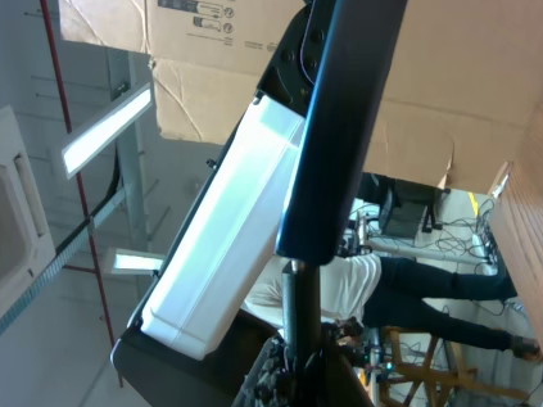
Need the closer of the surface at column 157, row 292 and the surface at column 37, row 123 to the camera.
surface at column 157, row 292
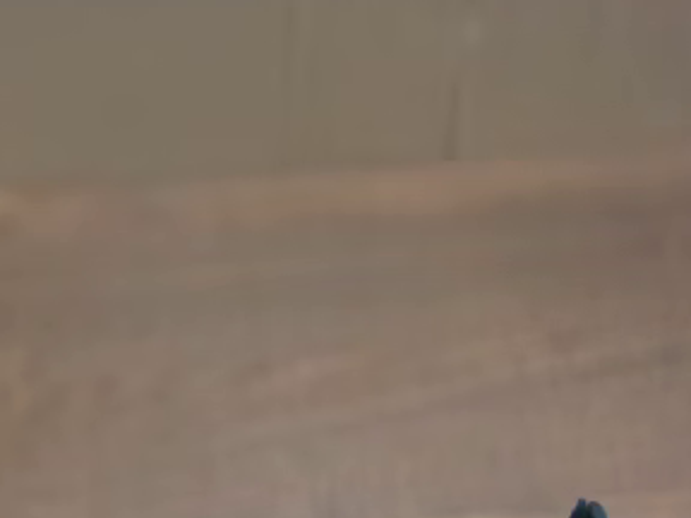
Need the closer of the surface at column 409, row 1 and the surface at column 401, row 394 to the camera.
surface at column 401, row 394
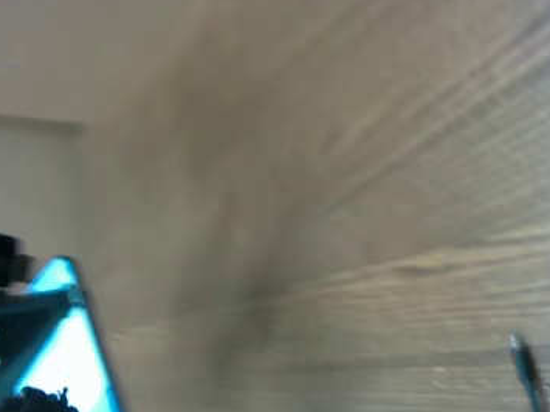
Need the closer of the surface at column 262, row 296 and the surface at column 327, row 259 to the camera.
surface at column 327, row 259
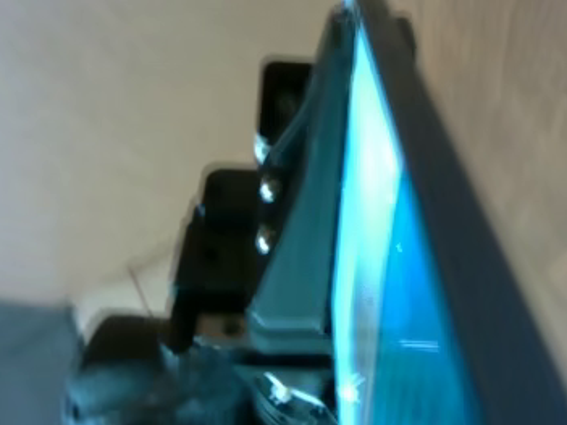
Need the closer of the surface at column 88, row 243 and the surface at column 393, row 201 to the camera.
surface at column 393, row 201
